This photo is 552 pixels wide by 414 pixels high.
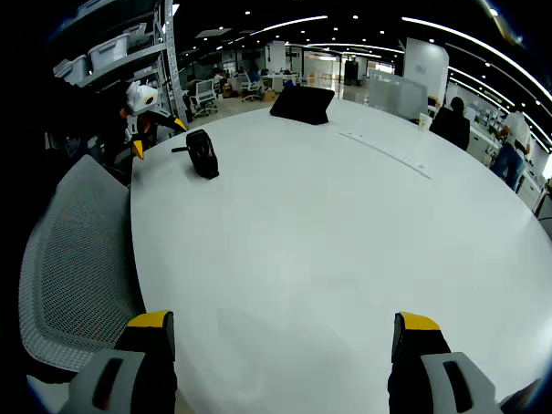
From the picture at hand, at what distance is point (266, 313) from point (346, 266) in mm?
107

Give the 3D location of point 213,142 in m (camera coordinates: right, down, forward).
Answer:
(-0.174, -0.181, 0.502)

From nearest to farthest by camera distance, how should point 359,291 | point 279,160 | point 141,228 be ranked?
point 359,291 → point 141,228 → point 279,160

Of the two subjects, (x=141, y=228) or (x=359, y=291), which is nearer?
(x=359, y=291)

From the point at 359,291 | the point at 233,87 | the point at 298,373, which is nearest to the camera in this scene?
the point at 298,373

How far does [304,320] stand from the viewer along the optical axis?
0.169 metres

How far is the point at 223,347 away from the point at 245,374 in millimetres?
35

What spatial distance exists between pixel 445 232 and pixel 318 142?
1.163 ft

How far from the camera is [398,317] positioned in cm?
8.8

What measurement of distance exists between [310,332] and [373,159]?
386 millimetres

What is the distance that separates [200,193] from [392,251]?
32.8cm

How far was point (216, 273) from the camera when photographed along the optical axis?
8.47 inches

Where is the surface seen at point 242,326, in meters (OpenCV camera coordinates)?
(-0.036, 0.120, 0.167)

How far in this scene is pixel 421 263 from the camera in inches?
7.86

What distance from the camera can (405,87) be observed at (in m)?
0.845

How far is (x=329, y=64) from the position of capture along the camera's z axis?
170.80 inches

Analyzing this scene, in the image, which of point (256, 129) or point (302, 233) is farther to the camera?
point (256, 129)

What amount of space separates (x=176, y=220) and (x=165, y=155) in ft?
1.066

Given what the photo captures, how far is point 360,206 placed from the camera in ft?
0.934

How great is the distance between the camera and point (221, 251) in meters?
0.239

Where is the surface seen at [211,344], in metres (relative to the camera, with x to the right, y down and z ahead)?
(-0.068, 0.137, 0.151)

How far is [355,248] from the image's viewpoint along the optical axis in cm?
22.9

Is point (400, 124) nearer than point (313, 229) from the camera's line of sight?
No
